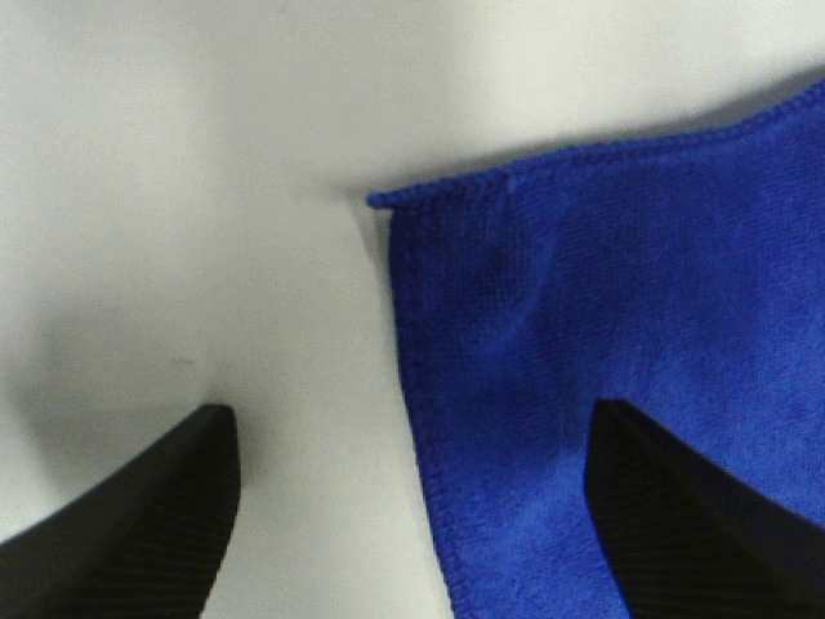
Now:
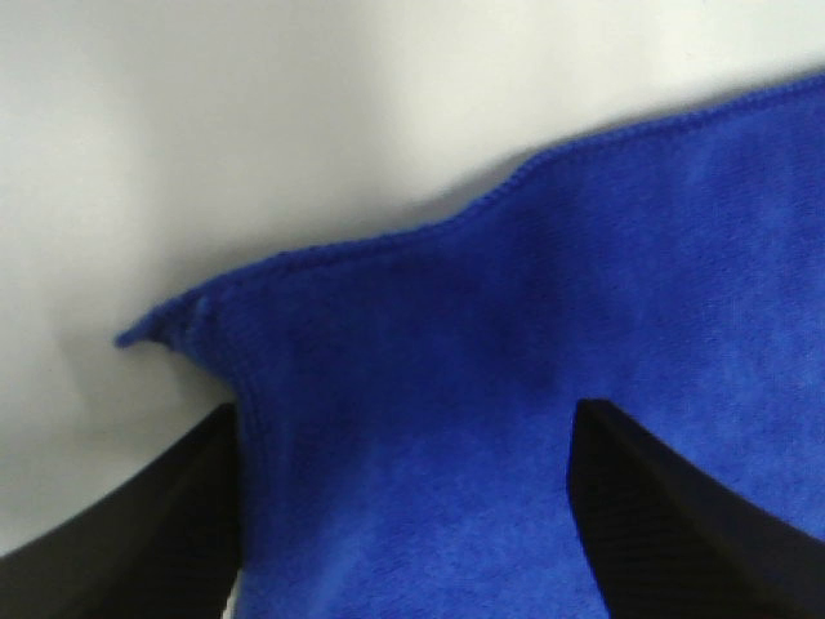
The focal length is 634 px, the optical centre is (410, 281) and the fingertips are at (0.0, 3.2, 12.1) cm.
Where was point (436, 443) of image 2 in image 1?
[692, 361]
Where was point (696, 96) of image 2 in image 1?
out of view
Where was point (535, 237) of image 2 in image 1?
[813, 160]
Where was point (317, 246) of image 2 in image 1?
[602, 144]
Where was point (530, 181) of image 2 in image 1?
[820, 100]
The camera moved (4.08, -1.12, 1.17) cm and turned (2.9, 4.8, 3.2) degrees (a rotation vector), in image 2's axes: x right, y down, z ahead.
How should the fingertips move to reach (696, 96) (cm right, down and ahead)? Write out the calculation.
In image 1: out of view, so can't triangulate
Depth by eye ~ 13.6 cm
Right of the camera = (x - centre x) * depth / focal length = (696 - 410) * 13.6 / 634 = 6.1 cm
Down from the camera = (y - centre y) * depth / focal length = (96 - 281) * 13.6 / 634 = -4.0 cm
From the fingertips = (right, down, depth) - fingertips = (6.1, -4.0, 13.6) - (0.0, 3.2, 12.1) = (6.1, -7.2, 1.5) cm
Would the fingertips close on that exact spot? no
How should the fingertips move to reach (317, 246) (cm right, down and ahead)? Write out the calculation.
In image 1: (602, 144)
Lens distortion: small
Corrected for the turn = (602, 144) rotated by (-2.9, -4.8, -3.2) degrees = (537, 171)
Shift in x = 537 - 317 = 220 px
Pixels from centre = 537 - 410 = 127 px
Depth = (focal length * move right - pixels from centre * move ahead) / shift = (634 * 4.08 - 127 * 1.17) / 220 = (2586.72 - 148.59) / 220 = 2438.13 / 220 = 11.1 cm
Right of the camera = (x - centre x) * depth / focal length = (317 - 410) * 11.1 / 634 = -1.6 cm
Down from the camera = (y - centre y) * depth / focal length = (246 - 281) * 11.1 / 634 = -0.6 cm
From the fingertips = (right, down, depth) - fingertips = (-1.6, -0.6, 11.1) - (0.0, 3.2, 12.1) = (-1.6, -3.8, -1.0) cm
Would the fingertips close on that exact spot? no
